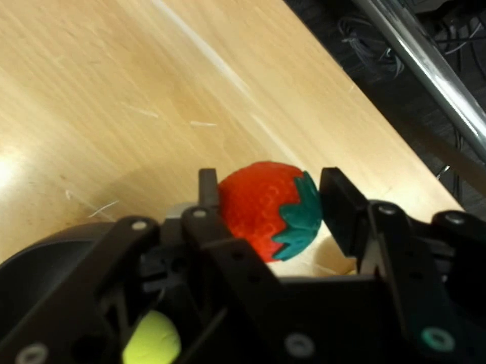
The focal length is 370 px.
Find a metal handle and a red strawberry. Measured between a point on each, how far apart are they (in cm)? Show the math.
Metal handle: at (453, 96), depth ~ 30.7 cm
Red strawberry: at (251, 210), depth ~ 14.5 cm
Gap in the image plane ~ 20.0 cm
Depth gap = 30.7 - 14.5 = 16.2 cm
Straight-line distance = sqrt(gap in the image plane**2 + depth gap**2) = sqrt(20.0**2 + 16.2**2) = 25.7 cm
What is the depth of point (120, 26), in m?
0.249
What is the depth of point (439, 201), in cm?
28.4
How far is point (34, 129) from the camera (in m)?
0.263
